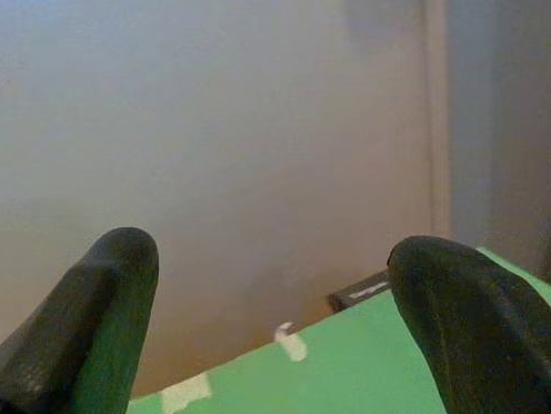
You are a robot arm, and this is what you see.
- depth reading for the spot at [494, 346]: 7 centimeters.
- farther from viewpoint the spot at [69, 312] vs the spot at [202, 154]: The spot at [202, 154].
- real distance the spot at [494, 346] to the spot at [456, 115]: 70 centimeters.
